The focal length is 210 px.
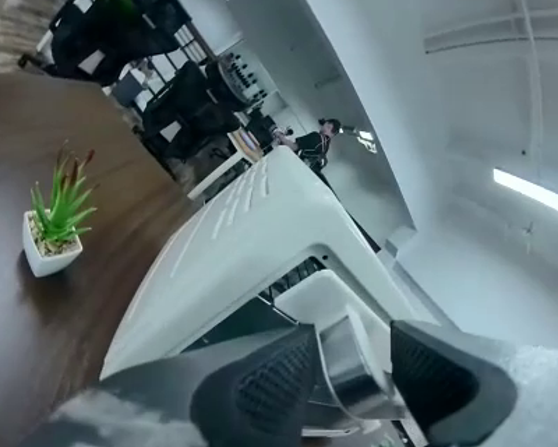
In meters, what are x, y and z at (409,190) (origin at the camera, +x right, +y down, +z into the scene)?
(1.944, -0.504, 2.737)

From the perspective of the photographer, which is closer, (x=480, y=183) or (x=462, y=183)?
(x=480, y=183)

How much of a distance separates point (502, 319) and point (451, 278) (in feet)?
3.085

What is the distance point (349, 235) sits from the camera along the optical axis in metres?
0.101

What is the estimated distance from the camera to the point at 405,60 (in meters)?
1.871

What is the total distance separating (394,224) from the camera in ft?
11.596

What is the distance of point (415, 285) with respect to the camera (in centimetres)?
277.1

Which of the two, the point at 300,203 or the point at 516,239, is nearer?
the point at 300,203

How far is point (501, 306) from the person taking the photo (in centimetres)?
160.7

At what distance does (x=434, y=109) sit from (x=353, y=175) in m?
2.813

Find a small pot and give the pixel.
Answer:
(49,259)

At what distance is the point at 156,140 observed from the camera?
1498 millimetres

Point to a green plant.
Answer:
[60,201]

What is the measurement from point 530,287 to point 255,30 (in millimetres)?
6823

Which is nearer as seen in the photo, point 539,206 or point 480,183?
point 539,206

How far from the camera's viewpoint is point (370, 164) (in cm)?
461.9

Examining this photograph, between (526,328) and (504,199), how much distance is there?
1821mm

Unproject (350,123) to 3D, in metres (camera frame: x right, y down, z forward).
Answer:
(1.520, -2.288, 4.275)

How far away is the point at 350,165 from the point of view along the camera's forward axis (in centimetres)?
499.0
